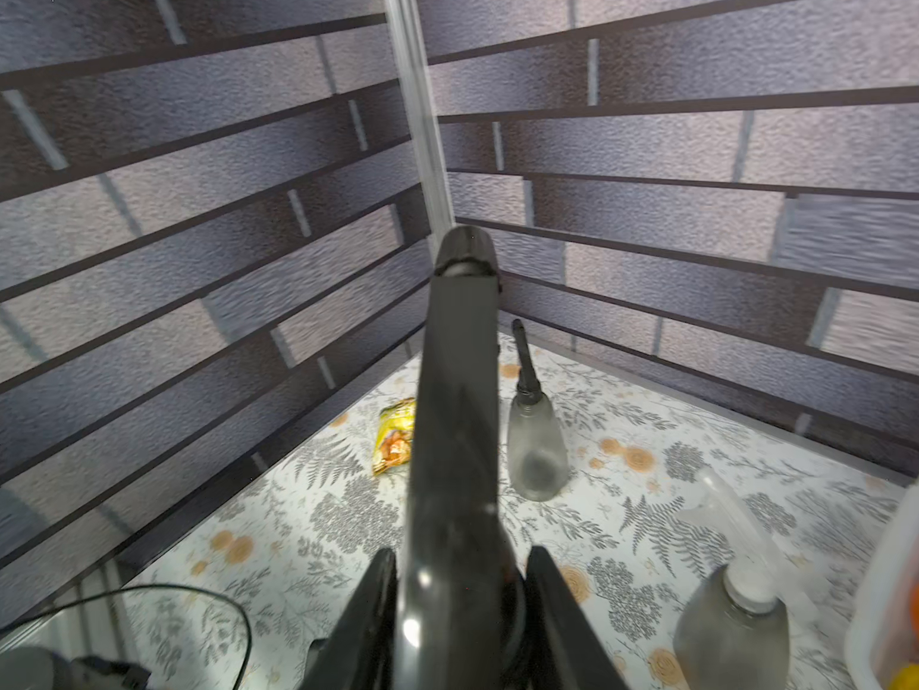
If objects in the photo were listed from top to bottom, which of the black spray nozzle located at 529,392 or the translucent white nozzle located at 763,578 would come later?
the translucent white nozzle
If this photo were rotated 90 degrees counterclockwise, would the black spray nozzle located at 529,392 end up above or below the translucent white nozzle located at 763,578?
below
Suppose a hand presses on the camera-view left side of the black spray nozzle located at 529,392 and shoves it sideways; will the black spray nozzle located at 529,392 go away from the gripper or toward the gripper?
away from the gripper
